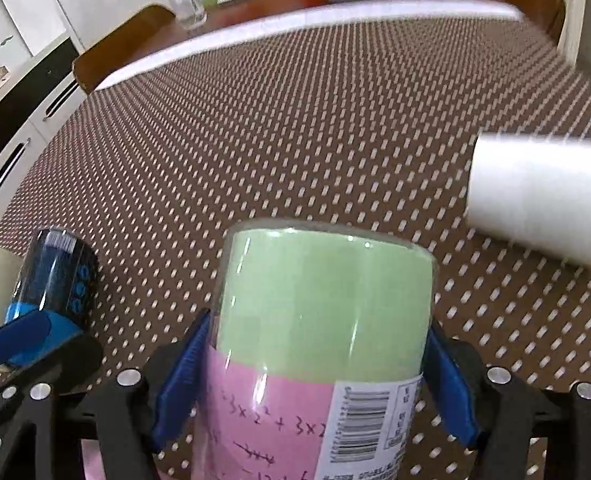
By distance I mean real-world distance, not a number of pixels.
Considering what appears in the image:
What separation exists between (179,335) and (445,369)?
0.528 feet

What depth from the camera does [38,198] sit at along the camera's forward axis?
366 mm

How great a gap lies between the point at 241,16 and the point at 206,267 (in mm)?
580

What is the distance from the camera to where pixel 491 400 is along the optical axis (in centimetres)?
6.6

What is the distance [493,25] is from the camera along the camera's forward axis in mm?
319

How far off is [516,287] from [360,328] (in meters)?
0.132

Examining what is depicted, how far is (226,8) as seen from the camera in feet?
2.152

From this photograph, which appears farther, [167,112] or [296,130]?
[167,112]

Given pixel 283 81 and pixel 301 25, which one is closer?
pixel 283 81

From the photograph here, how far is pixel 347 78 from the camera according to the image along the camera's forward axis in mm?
303

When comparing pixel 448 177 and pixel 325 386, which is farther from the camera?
pixel 448 177

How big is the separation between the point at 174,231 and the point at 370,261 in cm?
20.3

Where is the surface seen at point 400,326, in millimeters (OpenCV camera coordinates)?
(26, 22, 77)

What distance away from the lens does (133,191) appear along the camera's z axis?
0.957 ft

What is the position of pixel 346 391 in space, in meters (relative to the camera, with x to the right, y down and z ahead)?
(0.011, 0.036, 0.071)

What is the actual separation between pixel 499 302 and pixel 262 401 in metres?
0.140

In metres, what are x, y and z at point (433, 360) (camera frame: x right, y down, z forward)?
(0.042, 0.038, 0.092)

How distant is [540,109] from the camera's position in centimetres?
21.5

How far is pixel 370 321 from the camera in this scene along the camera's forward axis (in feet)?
0.238

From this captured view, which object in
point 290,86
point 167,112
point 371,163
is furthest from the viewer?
point 167,112

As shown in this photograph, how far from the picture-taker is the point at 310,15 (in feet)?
1.465

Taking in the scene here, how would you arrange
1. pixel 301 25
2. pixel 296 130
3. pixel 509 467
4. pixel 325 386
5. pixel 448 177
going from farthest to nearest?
pixel 301 25 → pixel 296 130 → pixel 448 177 → pixel 325 386 → pixel 509 467

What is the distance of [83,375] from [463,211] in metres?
0.219
